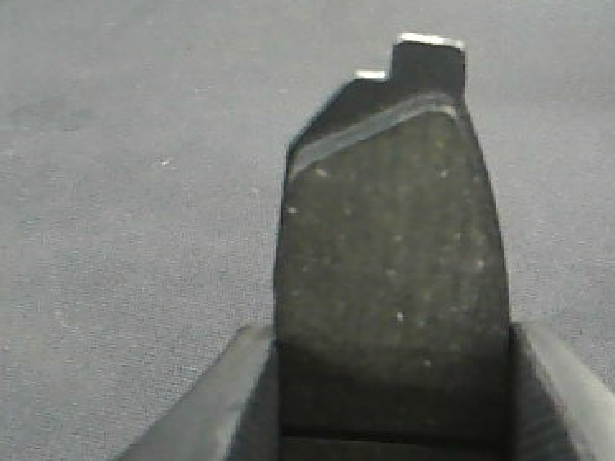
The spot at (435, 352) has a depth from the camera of 12.1 centimeters.
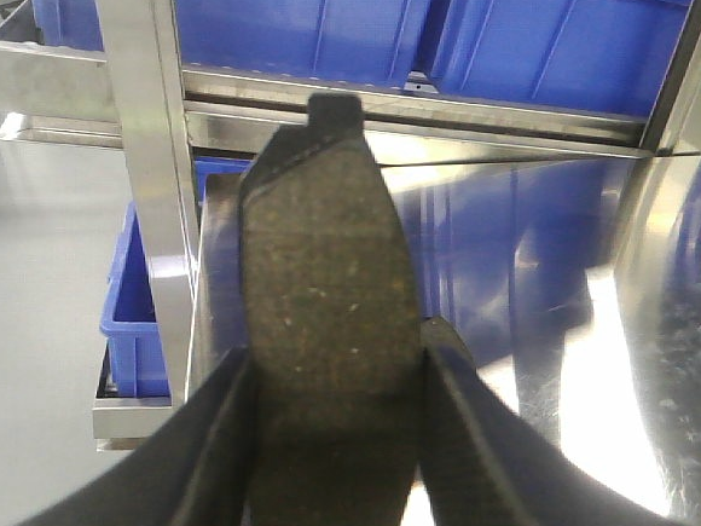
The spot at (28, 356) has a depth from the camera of 148.2 centimeters.
